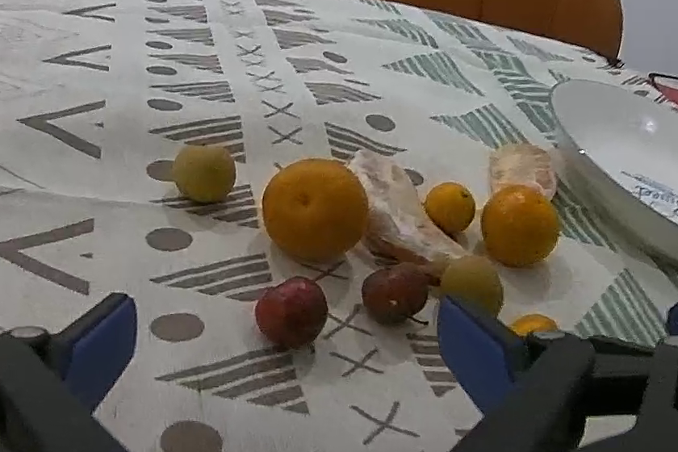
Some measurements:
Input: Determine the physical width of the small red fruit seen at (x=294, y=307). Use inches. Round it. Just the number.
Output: 1
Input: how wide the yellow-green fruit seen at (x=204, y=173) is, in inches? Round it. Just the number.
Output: 1
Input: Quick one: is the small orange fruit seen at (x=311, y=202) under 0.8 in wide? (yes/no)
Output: No.
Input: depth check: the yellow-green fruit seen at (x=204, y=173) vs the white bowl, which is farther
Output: white bowl
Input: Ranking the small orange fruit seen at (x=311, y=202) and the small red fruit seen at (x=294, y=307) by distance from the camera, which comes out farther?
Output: small orange fruit
